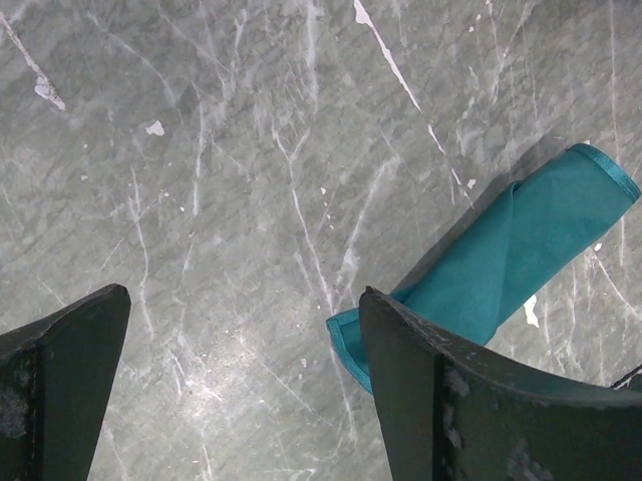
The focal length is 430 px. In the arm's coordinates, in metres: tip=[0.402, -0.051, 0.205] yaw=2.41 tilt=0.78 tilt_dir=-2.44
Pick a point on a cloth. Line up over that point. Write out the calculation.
Cloth: at (554, 210)
Spot straight below the gripper: (220, 236)
Gap right in the picture ≈ 0.264 m
Gap up in the picture ≈ 0.023 m
Picture right, in the arm's axes = (cos(yaw), sin(yaw)) = (cos(2.41), sin(2.41)) = (-0.744, 0.668)
Picture up, in the arm's axes = (-sin(yaw), cos(yaw)) = (-0.668, -0.744)
Move = gap right * picture right + gap up * picture up = 0.264 * (-0.744, 0.668) + 0.023 * (-0.668, -0.744) = (-0.212, 0.159) m
New position = tip + move = (0.402, -0.051) + (-0.212, 0.159) = (0.190, 0.108) m
Length of the move = sqrt((-0.212)^2 + 0.159^2) = 0.265 m
Lined up to begin with (within 0.02 m)? 0.265 >= 0.02, so no
